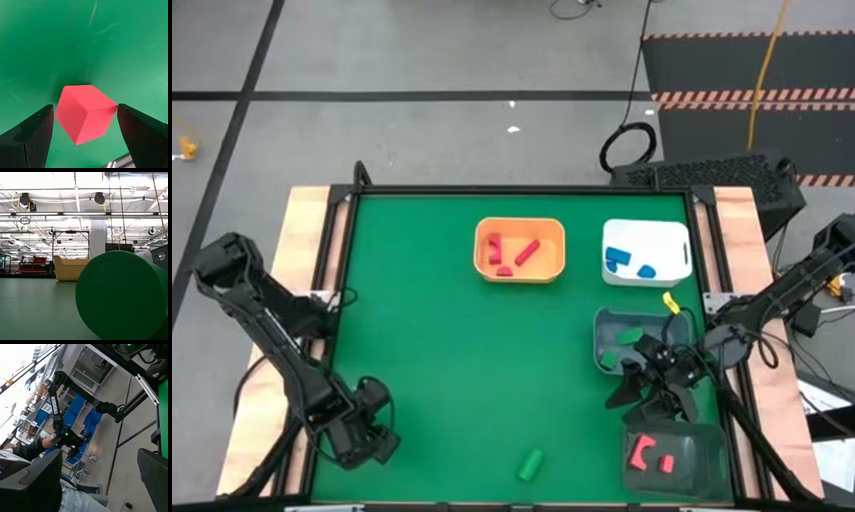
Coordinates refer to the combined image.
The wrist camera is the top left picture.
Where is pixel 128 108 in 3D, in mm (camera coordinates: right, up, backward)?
(27, -15, -97)

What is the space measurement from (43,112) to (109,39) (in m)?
0.07

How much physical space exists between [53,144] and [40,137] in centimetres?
7.4

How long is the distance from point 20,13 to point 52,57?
0.03 m

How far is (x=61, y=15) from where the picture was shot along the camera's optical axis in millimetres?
90

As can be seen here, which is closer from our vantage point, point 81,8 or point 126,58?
point 81,8

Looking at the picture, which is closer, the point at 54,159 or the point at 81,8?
the point at 81,8

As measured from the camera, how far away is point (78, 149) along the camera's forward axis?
152mm

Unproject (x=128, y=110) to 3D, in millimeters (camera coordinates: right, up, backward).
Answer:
(26, -15, -93)

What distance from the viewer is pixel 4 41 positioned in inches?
3.46

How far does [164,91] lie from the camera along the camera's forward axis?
0.492ft

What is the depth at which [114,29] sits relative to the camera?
105mm

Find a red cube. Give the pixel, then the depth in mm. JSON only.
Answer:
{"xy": [83, 112], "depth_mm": 87}

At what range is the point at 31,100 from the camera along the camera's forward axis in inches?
4.40

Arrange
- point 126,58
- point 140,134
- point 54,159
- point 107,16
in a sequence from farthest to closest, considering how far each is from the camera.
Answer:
point 54,159, point 126,58, point 107,16, point 140,134

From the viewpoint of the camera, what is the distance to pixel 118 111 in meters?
0.10

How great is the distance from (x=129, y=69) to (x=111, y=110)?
45 millimetres

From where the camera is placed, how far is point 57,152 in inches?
5.76
